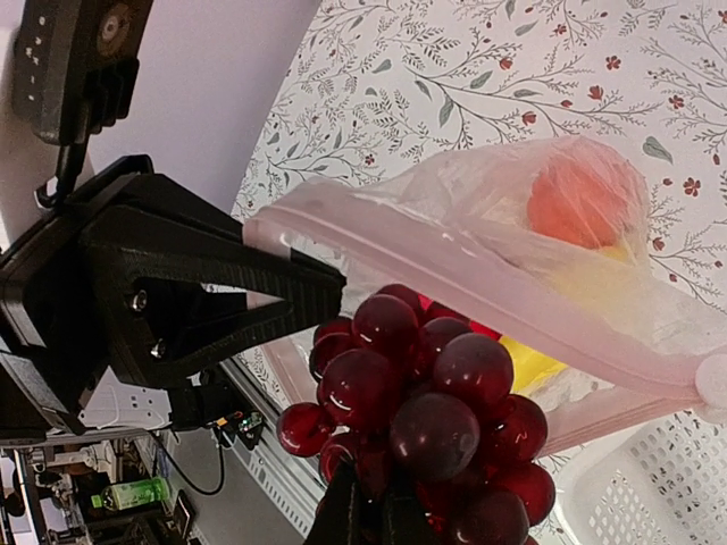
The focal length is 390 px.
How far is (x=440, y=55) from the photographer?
0.411 m

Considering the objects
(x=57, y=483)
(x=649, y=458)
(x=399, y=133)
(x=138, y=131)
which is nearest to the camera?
(x=649, y=458)

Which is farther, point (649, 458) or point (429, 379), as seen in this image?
point (649, 458)

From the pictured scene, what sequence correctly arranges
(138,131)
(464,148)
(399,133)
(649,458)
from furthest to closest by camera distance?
(138,131) > (399,133) > (464,148) > (649,458)

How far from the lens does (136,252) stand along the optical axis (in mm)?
93

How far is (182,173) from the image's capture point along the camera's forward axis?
610mm

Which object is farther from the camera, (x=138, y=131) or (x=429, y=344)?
(x=138, y=131)

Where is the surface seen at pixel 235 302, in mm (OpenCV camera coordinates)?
(-48, 12, 138)

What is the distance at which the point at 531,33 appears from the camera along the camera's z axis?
0.339 meters

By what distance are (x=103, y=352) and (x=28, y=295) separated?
0.151 feet

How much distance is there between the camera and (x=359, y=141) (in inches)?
18.92

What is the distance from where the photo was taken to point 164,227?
10.3cm

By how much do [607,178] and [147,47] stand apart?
0.638 meters

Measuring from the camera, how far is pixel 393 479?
7.8 cm

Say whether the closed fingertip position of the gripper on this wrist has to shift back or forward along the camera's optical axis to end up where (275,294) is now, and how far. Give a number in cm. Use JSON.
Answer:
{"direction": "forward", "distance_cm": 2.0}

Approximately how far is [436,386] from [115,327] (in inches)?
3.87

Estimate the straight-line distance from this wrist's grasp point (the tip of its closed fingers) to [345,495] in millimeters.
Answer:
23

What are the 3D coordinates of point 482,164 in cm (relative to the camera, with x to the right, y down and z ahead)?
(11.5, -10.5, 36.1)

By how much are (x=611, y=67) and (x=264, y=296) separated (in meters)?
0.376

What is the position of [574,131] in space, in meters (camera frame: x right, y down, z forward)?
(0.197, -0.131, 0.312)

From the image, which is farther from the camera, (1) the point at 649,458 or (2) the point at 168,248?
(1) the point at 649,458

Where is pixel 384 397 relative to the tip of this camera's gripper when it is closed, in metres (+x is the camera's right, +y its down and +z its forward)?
(0.003, -0.022, -0.003)

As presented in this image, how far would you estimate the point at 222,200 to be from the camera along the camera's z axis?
0.688m

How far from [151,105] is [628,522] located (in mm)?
812

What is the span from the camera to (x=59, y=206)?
10.3cm

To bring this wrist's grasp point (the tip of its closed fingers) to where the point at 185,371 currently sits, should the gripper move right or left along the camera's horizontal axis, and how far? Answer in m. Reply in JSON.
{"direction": "left", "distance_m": 0.064}

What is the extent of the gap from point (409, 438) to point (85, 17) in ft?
0.406
